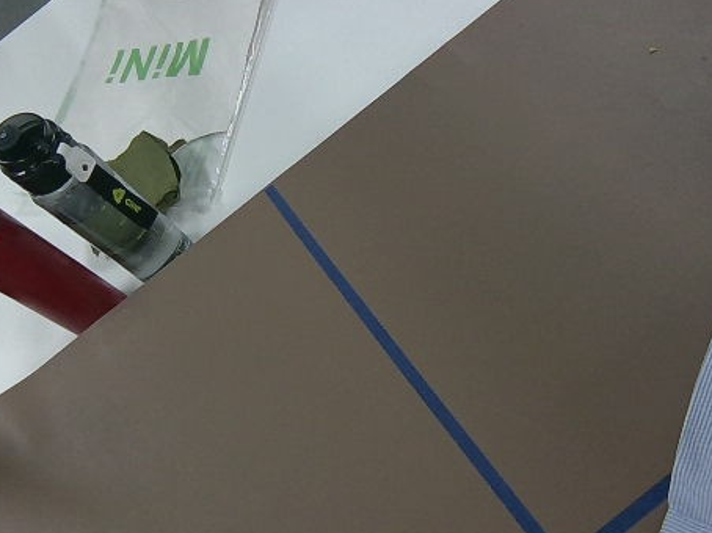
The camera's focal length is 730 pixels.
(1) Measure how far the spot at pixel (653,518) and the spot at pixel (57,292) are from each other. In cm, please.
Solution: Best guess: 52.7 cm.
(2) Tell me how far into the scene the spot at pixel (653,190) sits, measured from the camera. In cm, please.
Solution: Close to 53.4 cm.
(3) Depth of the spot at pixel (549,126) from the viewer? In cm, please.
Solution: Around 59.1 cm.
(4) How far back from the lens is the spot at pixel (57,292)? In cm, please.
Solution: 67.2 cm.
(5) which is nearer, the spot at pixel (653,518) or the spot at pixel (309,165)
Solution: The spot at pixel (653,518).
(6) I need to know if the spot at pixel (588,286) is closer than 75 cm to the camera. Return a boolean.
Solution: True
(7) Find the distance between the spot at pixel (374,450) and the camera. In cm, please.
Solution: Its depth is about 51.8 cm.
